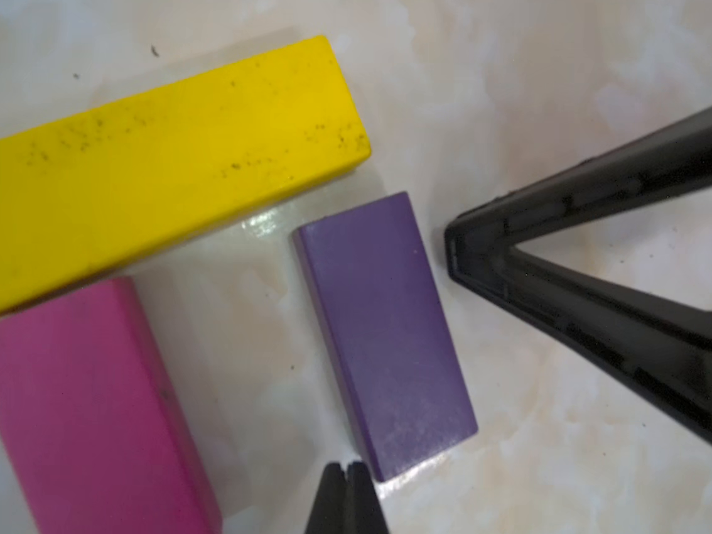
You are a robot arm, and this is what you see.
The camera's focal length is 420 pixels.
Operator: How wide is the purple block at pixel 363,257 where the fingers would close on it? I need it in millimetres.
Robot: About 29 millimetres across.
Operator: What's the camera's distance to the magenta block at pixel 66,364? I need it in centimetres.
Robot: The camera is 8.3 centimetres from the magenta block at pixel 66,364.
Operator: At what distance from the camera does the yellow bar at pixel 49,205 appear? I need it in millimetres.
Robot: 83 millimetres from the camera.
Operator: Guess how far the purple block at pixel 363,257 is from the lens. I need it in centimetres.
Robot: Depth: 9.7 centimetres.
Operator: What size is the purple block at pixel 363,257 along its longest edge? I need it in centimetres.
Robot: Somewhere around 5.7 centimetres.
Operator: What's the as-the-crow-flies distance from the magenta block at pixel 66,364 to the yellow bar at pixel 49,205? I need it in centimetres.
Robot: Roughly 3.0 centimetres.
